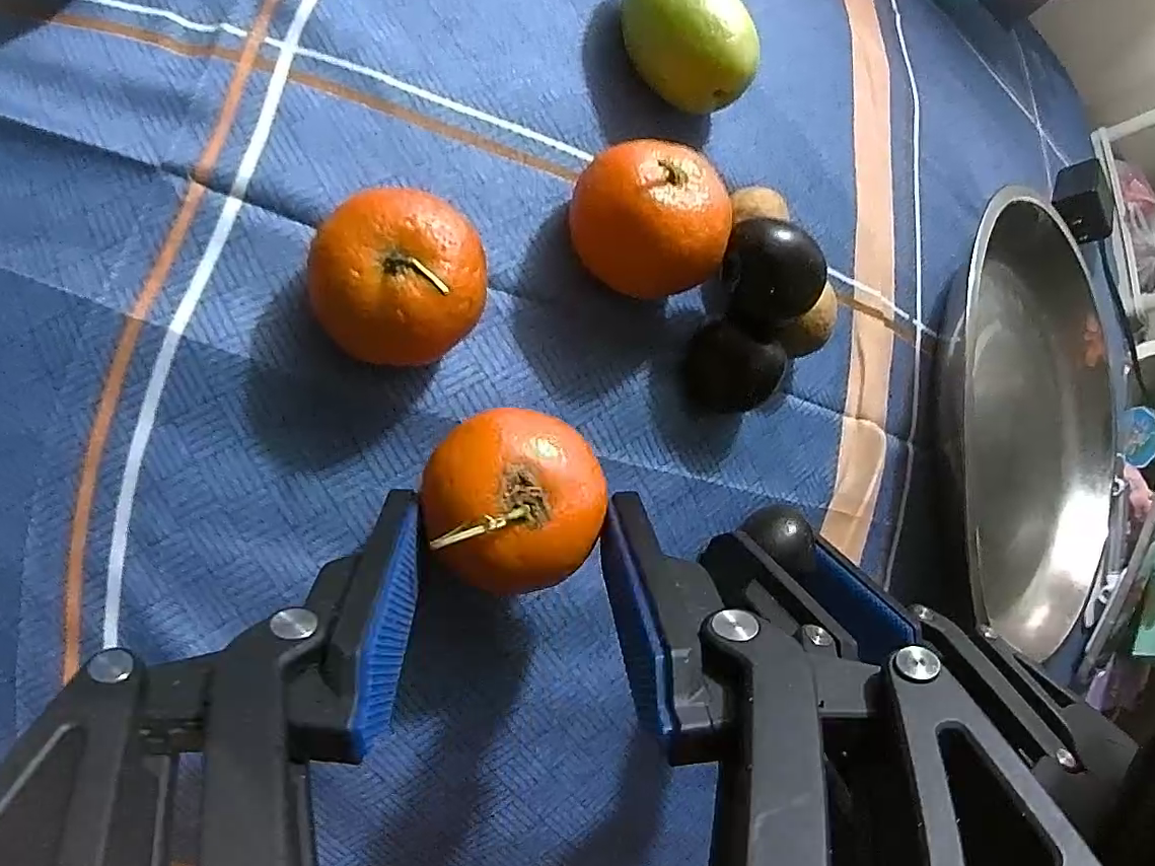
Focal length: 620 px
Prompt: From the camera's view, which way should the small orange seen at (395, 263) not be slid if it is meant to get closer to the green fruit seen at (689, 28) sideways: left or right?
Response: Left.

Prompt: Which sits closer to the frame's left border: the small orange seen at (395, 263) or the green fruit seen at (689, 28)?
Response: The small orange.

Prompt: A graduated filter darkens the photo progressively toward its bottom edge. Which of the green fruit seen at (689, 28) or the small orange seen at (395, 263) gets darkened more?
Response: The small orange.

